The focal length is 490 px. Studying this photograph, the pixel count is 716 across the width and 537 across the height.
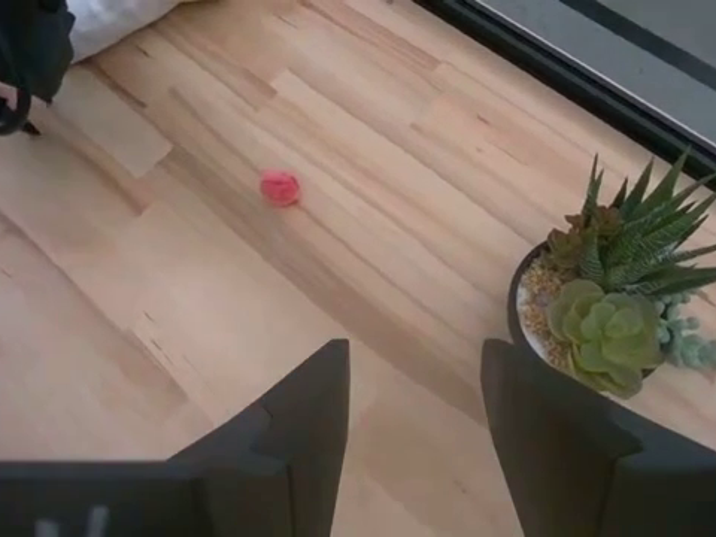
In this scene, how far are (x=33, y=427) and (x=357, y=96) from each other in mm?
361

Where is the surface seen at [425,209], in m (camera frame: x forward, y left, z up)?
(0.387, -0.055, 0.047)

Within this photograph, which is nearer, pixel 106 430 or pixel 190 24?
pixel 106 430

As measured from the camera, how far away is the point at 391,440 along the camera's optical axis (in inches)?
13.12

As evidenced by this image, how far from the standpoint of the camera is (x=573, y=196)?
0.382 metres

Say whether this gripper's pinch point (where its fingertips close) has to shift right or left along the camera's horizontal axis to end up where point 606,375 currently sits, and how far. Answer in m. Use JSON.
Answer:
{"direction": "right", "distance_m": 0.126}

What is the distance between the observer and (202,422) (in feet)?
1.134

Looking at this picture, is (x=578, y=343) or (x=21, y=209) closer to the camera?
(x=578, y=343)

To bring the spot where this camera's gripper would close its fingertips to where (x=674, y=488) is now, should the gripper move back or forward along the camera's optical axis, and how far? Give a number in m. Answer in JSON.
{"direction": "back", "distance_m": 0.061}

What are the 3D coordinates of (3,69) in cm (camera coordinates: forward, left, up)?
(29.2, 21.0, 11.8)

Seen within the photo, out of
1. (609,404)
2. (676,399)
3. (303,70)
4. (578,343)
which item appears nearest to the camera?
(609,404)

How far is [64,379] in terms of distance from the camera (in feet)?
1.190

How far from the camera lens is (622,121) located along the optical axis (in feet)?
1.285

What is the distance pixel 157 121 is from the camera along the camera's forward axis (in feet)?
1.407

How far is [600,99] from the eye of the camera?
39.0cm

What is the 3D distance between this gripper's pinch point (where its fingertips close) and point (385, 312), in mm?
254

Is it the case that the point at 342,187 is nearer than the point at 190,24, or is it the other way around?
the point at 342,187

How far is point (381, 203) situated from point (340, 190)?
0.035 metres

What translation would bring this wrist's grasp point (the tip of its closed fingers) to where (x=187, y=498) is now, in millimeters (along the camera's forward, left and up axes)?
(-74, 27, 2)

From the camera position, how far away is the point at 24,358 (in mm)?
370

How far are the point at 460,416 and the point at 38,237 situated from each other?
362 mm

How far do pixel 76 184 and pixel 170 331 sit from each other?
0.160m

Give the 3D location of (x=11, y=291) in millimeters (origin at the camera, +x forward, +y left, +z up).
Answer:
(388, 273, -18)

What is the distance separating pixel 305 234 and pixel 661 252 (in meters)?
0.246

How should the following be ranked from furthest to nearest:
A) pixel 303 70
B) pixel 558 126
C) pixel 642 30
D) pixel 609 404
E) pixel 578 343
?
pixel 642 30
pixel 303 70
pixel 558 126
pixel 578 343
pixel 609 404

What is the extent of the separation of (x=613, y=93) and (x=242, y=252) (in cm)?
33.6

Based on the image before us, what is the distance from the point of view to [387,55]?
43.7 cm
